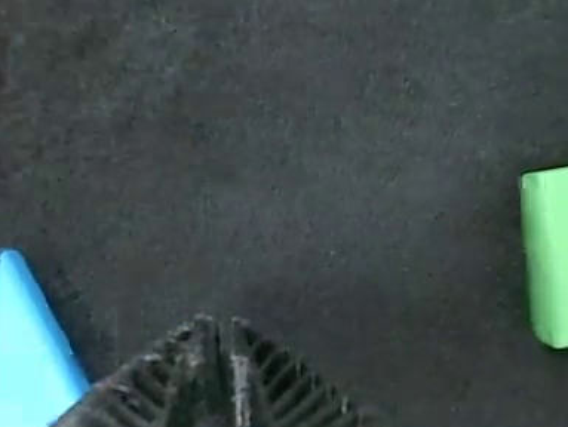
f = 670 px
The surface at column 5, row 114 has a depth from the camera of 5 inches.
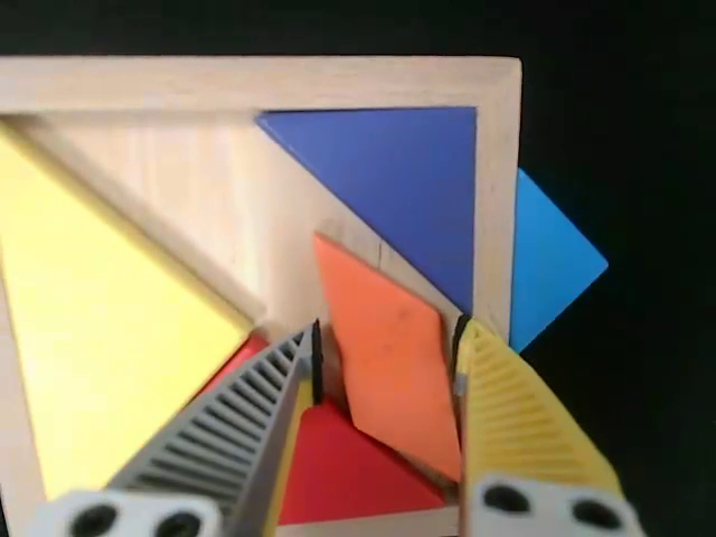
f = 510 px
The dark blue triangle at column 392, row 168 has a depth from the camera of 5 inches.
